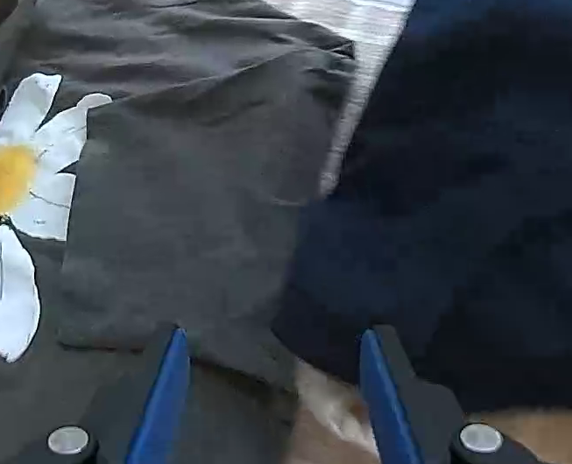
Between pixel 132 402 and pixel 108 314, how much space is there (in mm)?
136

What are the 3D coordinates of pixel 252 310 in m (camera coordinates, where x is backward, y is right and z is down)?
(-0.208, -0.013, 0.030)

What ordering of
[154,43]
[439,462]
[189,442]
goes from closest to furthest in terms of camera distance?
[439,462]
[189,442]
[154,43]

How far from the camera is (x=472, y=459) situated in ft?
0.229

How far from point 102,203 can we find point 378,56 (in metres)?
0.152

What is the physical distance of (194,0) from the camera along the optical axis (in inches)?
10.85

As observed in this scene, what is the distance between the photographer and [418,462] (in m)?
0.074

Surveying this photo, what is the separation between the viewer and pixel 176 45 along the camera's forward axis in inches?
10.33

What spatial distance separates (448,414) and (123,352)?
0.511 feet

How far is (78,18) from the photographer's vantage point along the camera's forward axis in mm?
276

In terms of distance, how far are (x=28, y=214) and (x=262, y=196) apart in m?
0.114

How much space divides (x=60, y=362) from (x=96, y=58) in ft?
0.519

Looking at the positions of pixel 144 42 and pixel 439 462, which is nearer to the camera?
pixel 439 462

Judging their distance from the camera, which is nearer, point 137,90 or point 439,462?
point 439,462

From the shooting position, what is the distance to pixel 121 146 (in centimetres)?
24.1

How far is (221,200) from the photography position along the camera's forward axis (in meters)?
0.227

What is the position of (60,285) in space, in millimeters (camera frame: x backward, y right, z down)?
(-220, -98, 24)

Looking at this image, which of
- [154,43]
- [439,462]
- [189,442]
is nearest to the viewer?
[439,462]

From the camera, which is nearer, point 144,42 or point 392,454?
point 392,454

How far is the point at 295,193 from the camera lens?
0.227 meters

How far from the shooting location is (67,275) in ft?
0.727

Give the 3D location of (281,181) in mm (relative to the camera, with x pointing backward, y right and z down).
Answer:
(-228, -2, -21)

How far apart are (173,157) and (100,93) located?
6.1 cm
